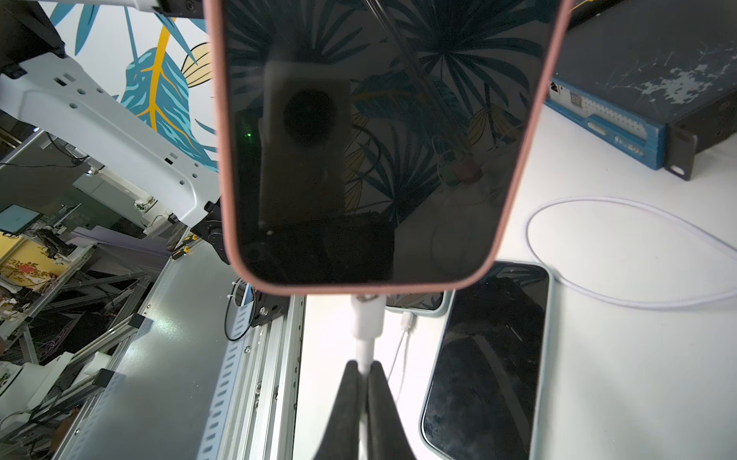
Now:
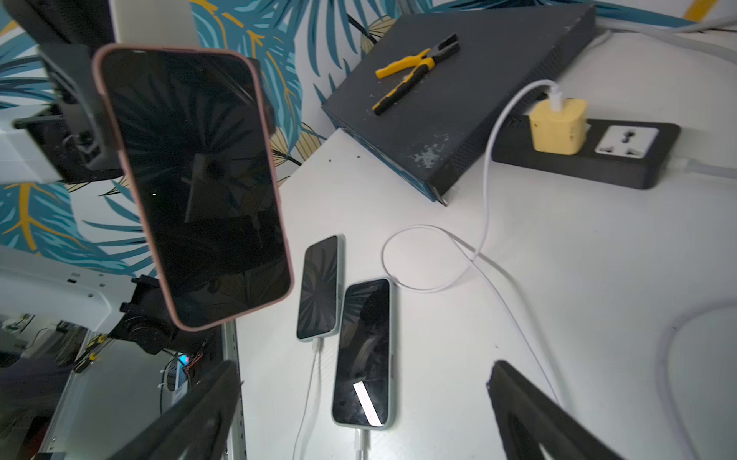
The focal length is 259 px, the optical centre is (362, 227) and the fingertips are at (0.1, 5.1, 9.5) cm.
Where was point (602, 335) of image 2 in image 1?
out of view
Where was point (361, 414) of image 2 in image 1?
[470, 453]
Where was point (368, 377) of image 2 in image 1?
[492, 401]
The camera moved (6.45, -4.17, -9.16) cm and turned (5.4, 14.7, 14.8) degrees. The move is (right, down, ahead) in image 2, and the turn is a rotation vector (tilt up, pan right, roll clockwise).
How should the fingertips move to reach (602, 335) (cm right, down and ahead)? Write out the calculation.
Match in image 1: out of view, so can't triangulate
Estimated depth ≈ 20.8 cm
Right of the camera ≈ 19.4 cm
Down from the camera ≈ 8.2 cm
Offset = (right, down, depth) - fingertips = (19.4, 8.2, 20.8) - (0.1, 5.1, 9.5) = (19.3, 3.1, 11.3) cm
If I closed now, would that point be between the fingertips? no
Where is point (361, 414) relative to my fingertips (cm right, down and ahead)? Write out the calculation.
Match in image 1: (470, 453)
Lens distortion: small
Corrected for the turn = (470, 453) rotated by (-5.4, -14.7, -14.8) degrees = (459, 446)
Shift in x = 459 - 361 = 98 px
Pixels from centre = 459 - 362 = 97 px
Depth = (focal length × move right - pixels from centre × move ahead) / shift = (259 × 6.45 - 97 × (-9.16)) / 98 = (1670.55 - (-888.52)) / 98 = 2559.07 / 98 = 26.1 cm
Right of the camera ≈ -0.1 cm
Down from the camera ≈ 17.7 cm
Offset = (right, down, depth) - fingertips = (-0.1, 17.7, 26.1) - (0.1, 5.1, 9.5) = (-0.2, 12.6, 16.6) cm
If I closed now, would that point be between the fingertips? no
